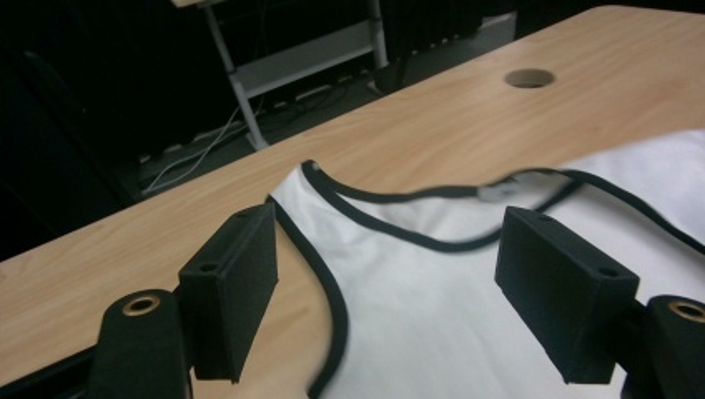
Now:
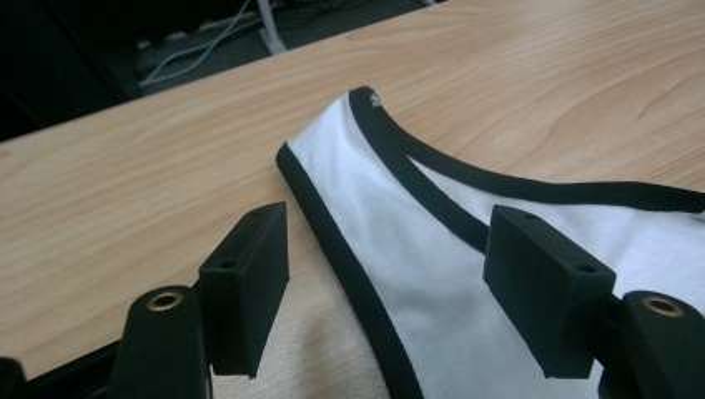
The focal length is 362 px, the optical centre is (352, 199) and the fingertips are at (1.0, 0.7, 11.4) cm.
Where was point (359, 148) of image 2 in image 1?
[311, 193]
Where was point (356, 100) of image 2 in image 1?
[305, 168]
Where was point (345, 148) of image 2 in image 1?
[302, 193]
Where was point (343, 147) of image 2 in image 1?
[300, 193]
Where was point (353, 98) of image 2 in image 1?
[304, 168]
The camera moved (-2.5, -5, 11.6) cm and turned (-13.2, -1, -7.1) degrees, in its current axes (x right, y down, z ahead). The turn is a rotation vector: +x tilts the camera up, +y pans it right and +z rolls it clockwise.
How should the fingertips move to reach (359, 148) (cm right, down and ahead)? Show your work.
In image 1: (311, 193)
Lens distortion: small
Without the rotation = (311, 193) rotated by (13.2, 1, 7.1) degrees = (323, 103)
Disparity in y = 103 - 148 = -45 px
Pixels from centre = 103 - 199 = -96 px
Depth = (focal length * move down - pixels from centre * move ahead) / disparity = (362 * (-5) - (-96) * 11.6) / (-45) = (-1810 - (-1113.6)) / (-45) = -696.4 / (-45) = 15.5 cm
Right of the camera = (x - centre x) * depth / focal length = (359 - 352) * 15.5 / 362 = 0.3 cm
Down from the camera = (y - centre y) * depth / focal length = (148 - 199) * 15.5 / 362 = -2.2 cm
Offset = (right, down, depth) - fingertips = (0.3, -2.2, 15.5) - (1.0, 0.7, 11.4) = (-0.7, -2.9, 4.1) cm
Would closing now pinch that exact spot? no
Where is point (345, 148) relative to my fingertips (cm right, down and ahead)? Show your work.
In image 1: (302, 193)
Lens distortion: small
Without the rotation = (302, 193) rotated by (13.2, 1, 7.1) degrees = (313, 102)
Disparity in y = 102 - 148 = -46 px
Pixels from centre = 102 - 199 = -97 px
Depth = (focal length * move down - pixels from centre * move ahead) / disparity = (362 * (-5) - (-97) * 11.6) / (-46) = (-1810 - (-1125.2)) / (-46) = -684.8 / (-46) = 14.9 cm
Right of the camera = (x - centre x) * depth / focal length = (345 - 352) * 14.9 / 362 = -0.3 cm
Down from the camera = (y - centre y) * depth / focal length = (148 - 199) * 14.9 / 362 = -2.1 cm
Offset = (right, down, depth) - fingertips = (-0.3, -2.1, 14.9) - (1.0, 0.7, 11.4) = (-1.3, -2.8, 3.5) cm
Would closing now pinch that exact spot? no
